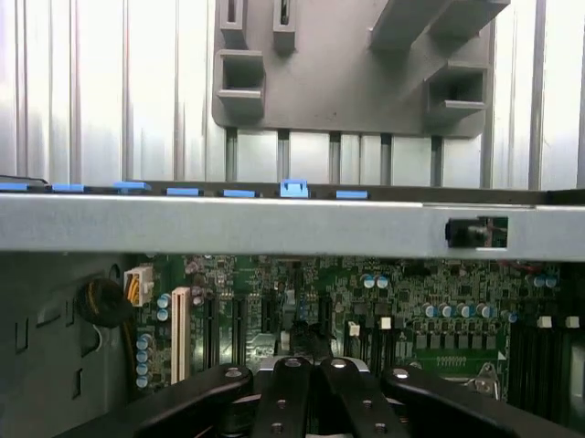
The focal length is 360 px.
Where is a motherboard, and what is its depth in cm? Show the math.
Position in the image: (441, 317)
Edge pixels: (137, 322), (510, 329)
Apparent size = √((510 - 137)² + (329 - 322)²) = 373 px
True size ≈ 27.4 cm
Depth = focal length · true size / apparent size = 360 · 27.4 / 373 = 26.4 cm
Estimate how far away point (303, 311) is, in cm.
26.1
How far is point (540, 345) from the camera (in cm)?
26.3
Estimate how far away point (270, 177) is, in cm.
27.6
